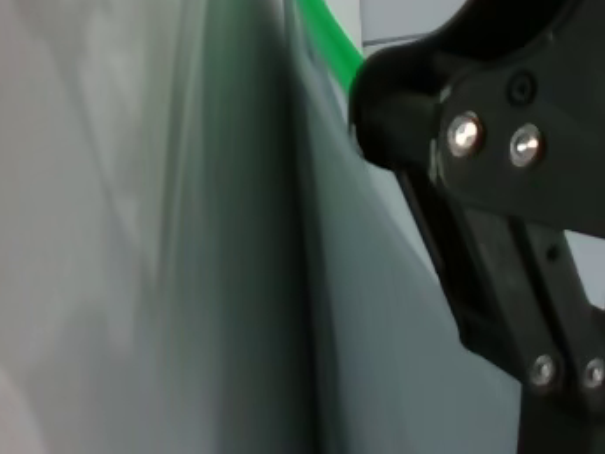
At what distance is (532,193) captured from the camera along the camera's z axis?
107mm

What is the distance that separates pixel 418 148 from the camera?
0.11 meters

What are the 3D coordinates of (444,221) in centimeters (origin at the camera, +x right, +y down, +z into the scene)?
(1.6, -0.1, 12.0)

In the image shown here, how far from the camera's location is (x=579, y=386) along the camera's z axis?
122 mm

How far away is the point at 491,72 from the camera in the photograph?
0.10 meters

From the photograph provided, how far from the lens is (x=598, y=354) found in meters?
0.12

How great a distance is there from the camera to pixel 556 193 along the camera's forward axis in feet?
0.35

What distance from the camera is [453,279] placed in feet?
0.41

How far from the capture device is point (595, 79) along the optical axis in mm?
106

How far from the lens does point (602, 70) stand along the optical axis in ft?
0.35
